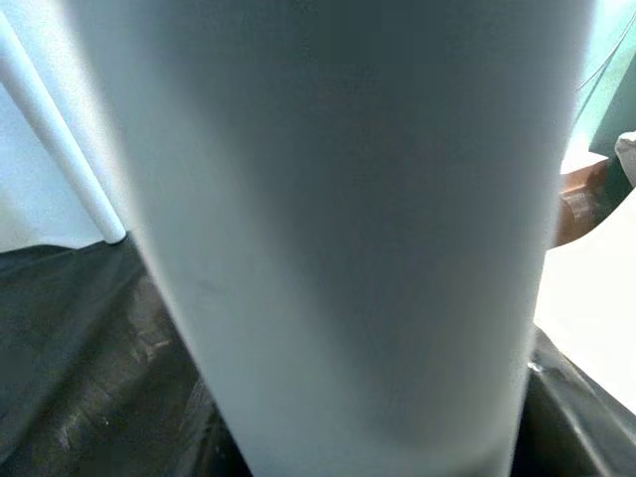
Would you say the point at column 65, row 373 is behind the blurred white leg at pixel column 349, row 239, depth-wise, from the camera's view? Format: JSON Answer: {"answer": true}
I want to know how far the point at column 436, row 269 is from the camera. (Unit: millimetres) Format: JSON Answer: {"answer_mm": 52}
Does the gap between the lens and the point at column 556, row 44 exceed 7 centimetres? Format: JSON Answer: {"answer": false}
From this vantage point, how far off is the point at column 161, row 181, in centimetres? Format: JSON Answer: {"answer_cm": 5.1}
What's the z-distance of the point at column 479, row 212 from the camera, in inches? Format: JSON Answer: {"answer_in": 2.0}
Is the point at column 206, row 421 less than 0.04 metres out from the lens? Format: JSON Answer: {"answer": false}
